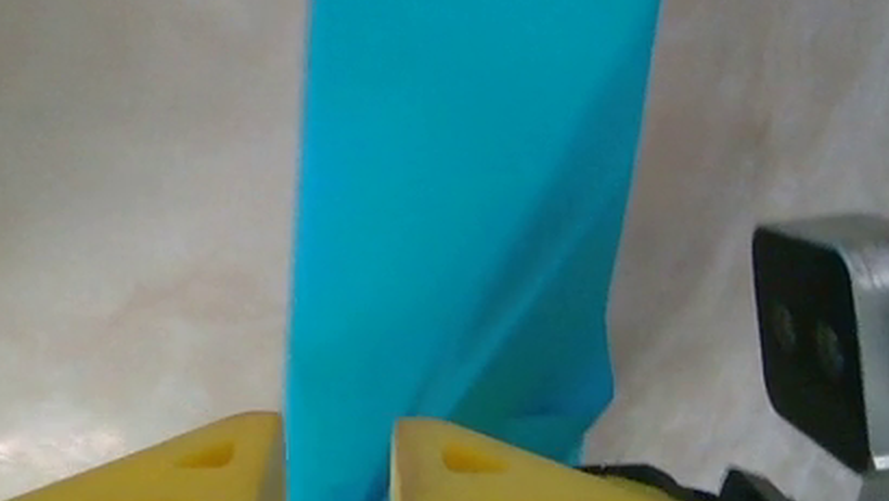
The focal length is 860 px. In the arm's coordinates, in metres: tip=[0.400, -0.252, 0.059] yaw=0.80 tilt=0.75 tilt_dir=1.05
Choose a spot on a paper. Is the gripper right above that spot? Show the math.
Paper: pixel (454, 159)
Where the gripper would land: (147, 322)
Offset right in the picture: about 0.063 m
Offset up in the picture: about 0.013 m
Picture right, in the arm's axes = (cos(yaw), sin(yaw)) = (cos(0.80), sin(0.80)) = (0.697, 0.717)
Picture up, in the arm's axes = (-sin(yaw), cos(yaw)) = (-0.717, 0.697)
Move = offset right * picture right + offset up * picture up = 0.063 * (0.697, 0.717) + 0.013 * (-0.717, 0.697) = (0.035, 0.054) m
New position = tip + move = (0.400, -0.252) + (0.035, 0.054) = (0.435, -0.198) m
Length of the move = sqrt(0.035^2 + 0.054^2) = 0.064 m
Lined up (within 0.02 m)? 0.064 >= 0.02, so no
